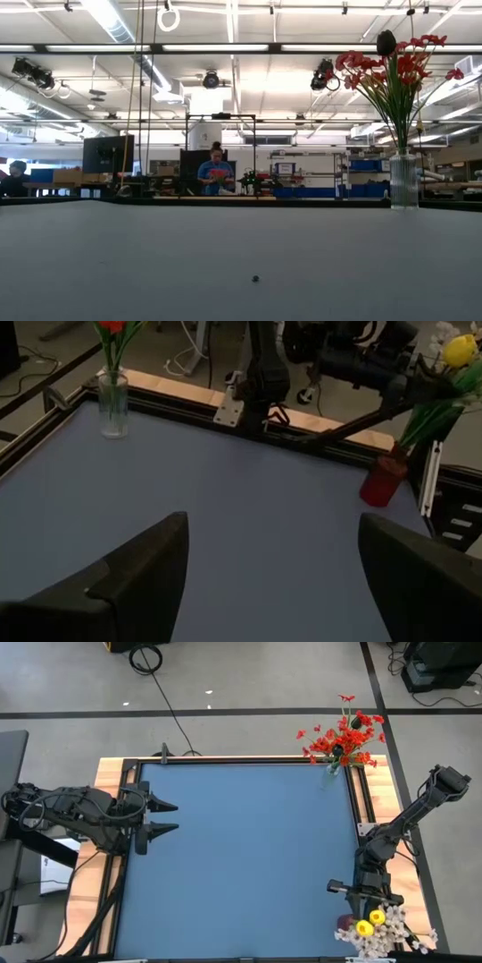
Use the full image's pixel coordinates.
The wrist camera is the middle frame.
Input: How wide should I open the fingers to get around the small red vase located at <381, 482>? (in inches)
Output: 2.2 in
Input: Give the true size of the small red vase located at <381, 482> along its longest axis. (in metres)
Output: I'd guess 0.119 m.
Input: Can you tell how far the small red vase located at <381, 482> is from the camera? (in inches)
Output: I'd say 26.2 in.
